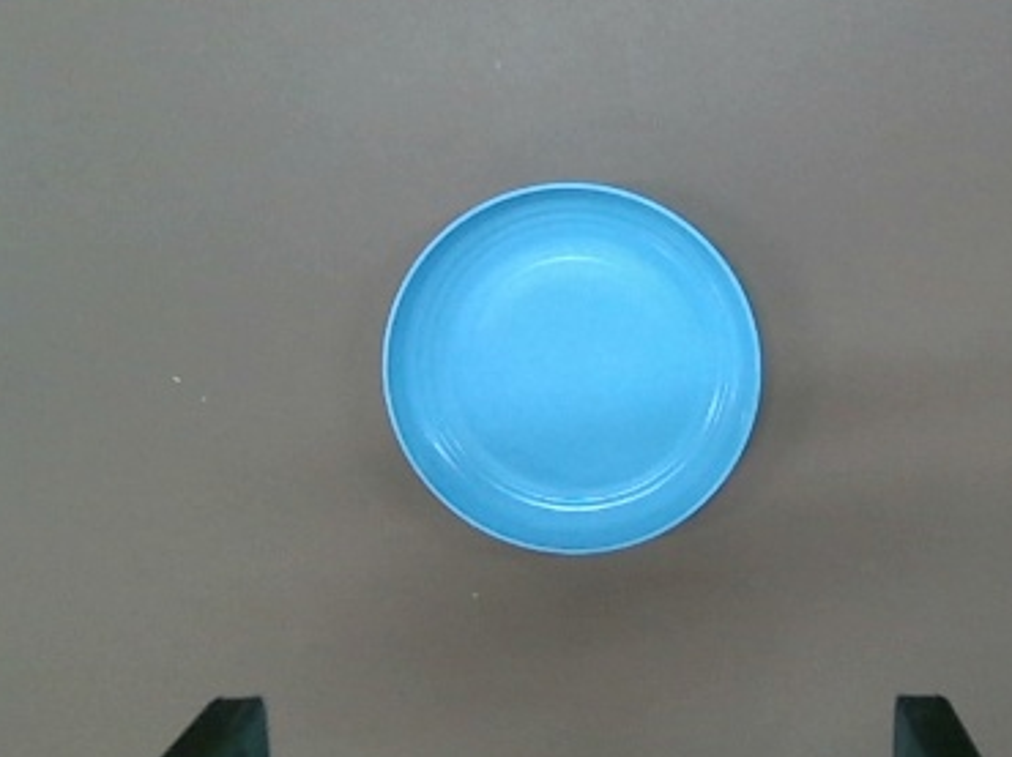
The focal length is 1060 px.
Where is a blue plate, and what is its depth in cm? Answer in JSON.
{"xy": [573, 375], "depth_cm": 57.3}
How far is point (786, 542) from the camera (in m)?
0.594
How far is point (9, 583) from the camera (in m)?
0.594
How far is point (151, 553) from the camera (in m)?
0.592
